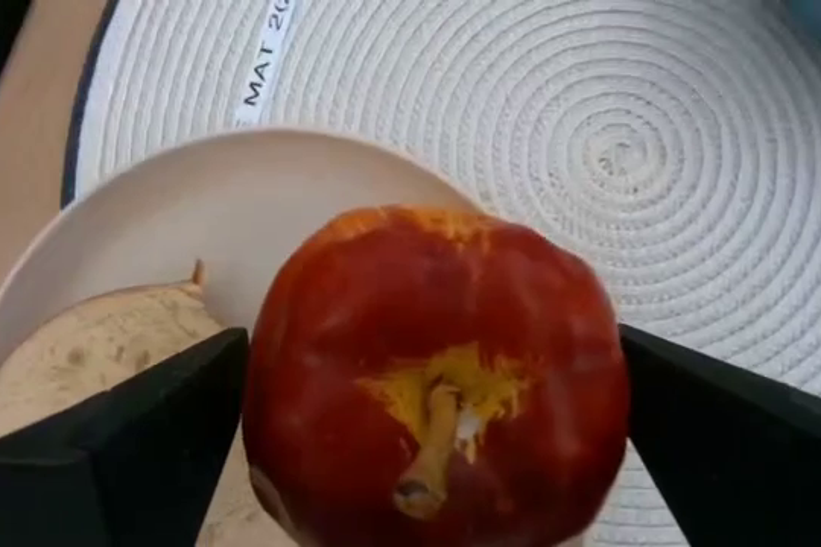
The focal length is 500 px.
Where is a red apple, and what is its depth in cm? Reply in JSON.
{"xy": [438, 400], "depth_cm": 7.4}
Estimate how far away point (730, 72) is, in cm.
16.0
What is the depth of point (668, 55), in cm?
16.3
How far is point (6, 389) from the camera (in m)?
0.136
